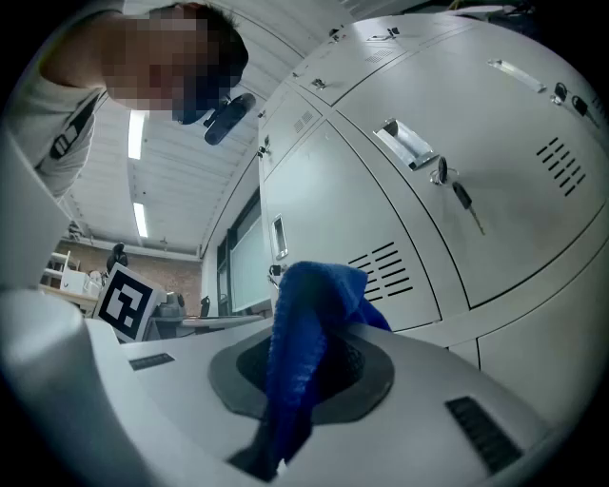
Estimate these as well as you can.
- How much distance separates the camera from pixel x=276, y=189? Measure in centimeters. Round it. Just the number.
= 38
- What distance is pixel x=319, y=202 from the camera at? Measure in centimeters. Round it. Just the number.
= 26
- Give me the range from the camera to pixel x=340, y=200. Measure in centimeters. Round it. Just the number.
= 23
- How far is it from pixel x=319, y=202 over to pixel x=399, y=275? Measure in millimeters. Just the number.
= 179
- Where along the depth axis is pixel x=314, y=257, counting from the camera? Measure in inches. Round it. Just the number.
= 10
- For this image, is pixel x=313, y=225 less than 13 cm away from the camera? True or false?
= false
